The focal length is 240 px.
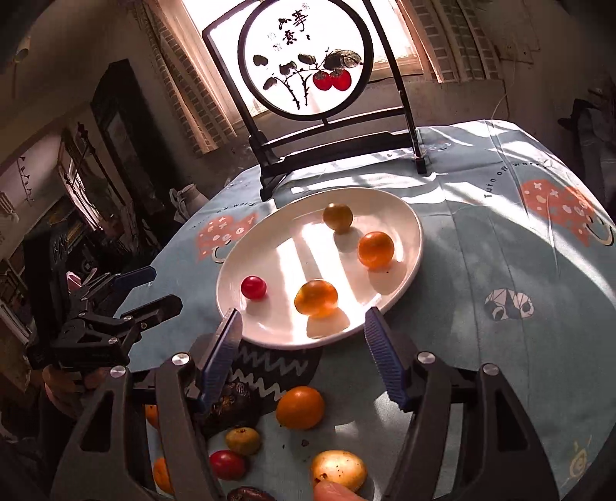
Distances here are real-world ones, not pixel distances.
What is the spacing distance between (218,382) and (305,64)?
50.1 cm

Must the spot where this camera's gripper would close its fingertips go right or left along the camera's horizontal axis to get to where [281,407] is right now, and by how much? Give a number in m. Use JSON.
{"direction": "left", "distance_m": 0.019}

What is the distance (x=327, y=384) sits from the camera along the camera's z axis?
178mm

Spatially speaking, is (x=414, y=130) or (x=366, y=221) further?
(x=414, y=130)

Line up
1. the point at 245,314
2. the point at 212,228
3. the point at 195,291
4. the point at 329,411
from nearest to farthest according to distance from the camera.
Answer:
the point at 329,411, the point at 245,314, the point at 195,291, the point at 212,228

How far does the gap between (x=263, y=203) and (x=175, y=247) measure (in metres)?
0.240

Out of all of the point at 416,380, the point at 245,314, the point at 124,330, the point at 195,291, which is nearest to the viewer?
the point at 416,380

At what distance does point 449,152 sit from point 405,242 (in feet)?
0.943

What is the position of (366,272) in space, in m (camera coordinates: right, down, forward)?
(0.066, 0.022, 0.249)

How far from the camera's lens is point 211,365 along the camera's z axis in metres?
0.074

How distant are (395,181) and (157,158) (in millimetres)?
1607

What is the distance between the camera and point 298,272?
29.2 centimetres

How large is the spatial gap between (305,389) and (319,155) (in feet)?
1.517

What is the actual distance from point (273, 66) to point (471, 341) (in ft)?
1.824

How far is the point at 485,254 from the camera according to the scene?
190 millimetres

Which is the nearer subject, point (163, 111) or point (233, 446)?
point (233, 446)

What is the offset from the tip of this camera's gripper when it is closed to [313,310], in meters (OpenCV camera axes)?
(0.007, 0.016, 0.078)

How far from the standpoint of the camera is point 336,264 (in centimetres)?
27.6

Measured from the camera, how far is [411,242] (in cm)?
23.3

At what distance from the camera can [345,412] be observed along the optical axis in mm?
153

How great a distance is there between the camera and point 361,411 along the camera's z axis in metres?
0.147

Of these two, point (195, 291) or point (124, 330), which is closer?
point (124, 330)

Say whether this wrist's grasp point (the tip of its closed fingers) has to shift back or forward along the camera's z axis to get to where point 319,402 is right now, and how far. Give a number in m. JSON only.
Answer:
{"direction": "forward", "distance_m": 0.022}

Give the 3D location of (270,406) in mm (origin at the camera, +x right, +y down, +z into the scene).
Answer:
(-32, 140, 180)

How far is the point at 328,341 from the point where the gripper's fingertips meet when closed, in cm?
5.8

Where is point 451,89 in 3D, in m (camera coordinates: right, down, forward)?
(0.616, -0.682, 0.676)

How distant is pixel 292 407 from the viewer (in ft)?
0.480
